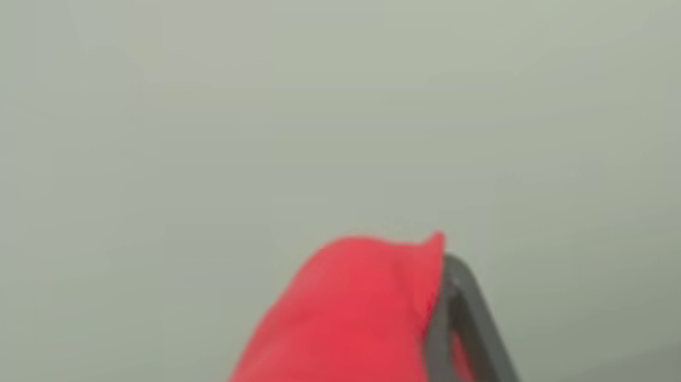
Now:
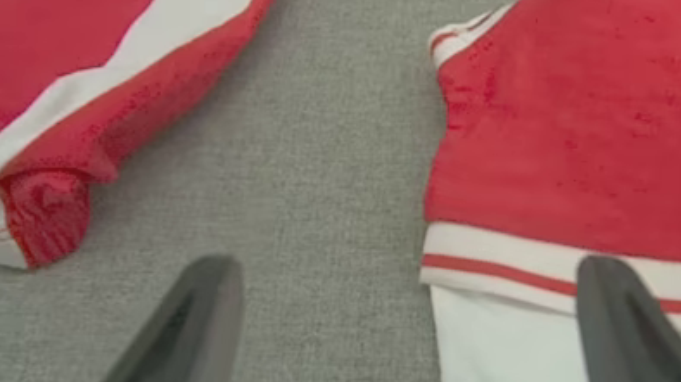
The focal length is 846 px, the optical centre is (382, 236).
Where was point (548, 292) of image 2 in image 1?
out of view
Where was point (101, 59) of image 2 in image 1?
out of view
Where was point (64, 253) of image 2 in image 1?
out of view
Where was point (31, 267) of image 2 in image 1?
out of view
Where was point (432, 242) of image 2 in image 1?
out of view
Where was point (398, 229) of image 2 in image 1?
out of view
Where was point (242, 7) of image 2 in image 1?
out of view
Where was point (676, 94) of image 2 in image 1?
out of view
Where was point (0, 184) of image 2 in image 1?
out of view
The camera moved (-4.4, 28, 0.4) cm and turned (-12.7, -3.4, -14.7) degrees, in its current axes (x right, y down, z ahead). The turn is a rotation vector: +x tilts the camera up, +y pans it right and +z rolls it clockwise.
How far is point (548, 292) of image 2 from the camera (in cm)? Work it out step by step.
Match in image 1: out of view, so can't triangulate
Depth by eye: about 21.6 cm
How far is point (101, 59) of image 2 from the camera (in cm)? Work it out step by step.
Match in image 1: out of view, so can't triangulate
Depth by eye: about 26.9 cm
